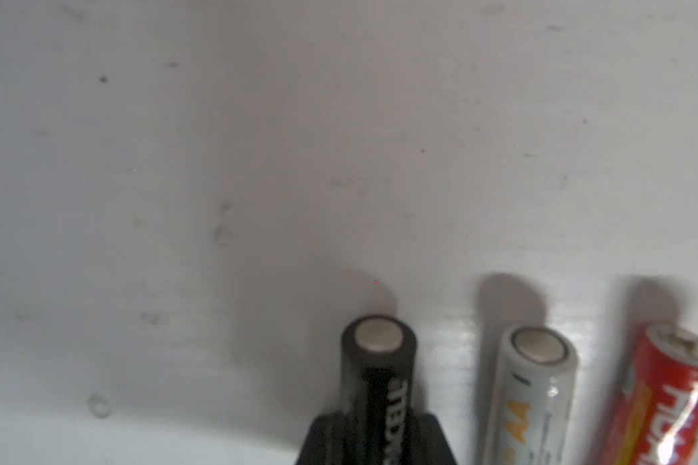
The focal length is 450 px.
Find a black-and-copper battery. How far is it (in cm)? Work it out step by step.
Position in the image: (377, 343)
Edges: (344, 445), (404, 446)
Span in the image = sqrt((404 - 344)^2 + (446 - 445)^2) = 60 px
Actual span: about 1.1 cm
Depth = focal length * actual span / span in the image = 450 * 1.1 / 60 = 8.3 cm
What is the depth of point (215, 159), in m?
0.077
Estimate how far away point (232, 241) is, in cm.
8.2
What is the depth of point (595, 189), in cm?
8.1
